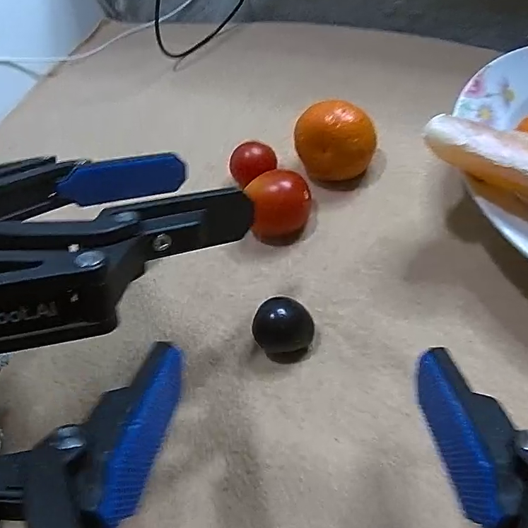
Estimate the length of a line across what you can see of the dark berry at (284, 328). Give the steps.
Actual size: about 2.3 cm
Edge pixels: (262, 351), (304, 308)
Size in pixels = sqrt((304 - 262)^2 + (351 - 308)^2) = 60 px
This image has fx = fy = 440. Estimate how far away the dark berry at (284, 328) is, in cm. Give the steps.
Depth = focal length * actual size / size in pixels = 440 * 2.3 / 60 = 16.9 cm
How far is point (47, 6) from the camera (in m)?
0.389
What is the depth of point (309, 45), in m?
0.313
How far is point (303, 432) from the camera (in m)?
0.148
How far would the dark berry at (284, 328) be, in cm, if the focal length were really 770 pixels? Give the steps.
Depth = focal length * actual size / size in pixels = 770 * 2.3 / 60 = 29.5 cm
